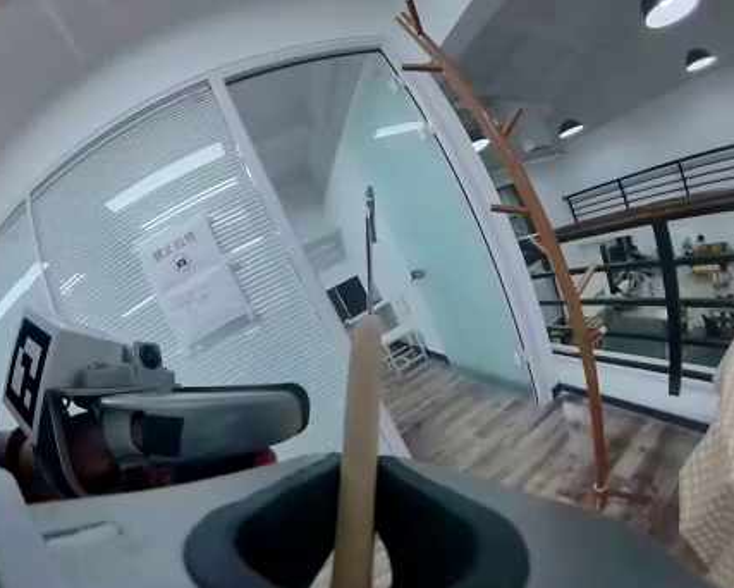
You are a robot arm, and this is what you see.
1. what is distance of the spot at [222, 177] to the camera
99 cm
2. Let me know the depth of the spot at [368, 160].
206 cm
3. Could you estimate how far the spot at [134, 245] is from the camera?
88 cm
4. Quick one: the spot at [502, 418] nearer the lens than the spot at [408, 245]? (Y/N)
Y
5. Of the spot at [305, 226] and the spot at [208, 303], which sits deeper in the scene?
the spot at [305, 226]
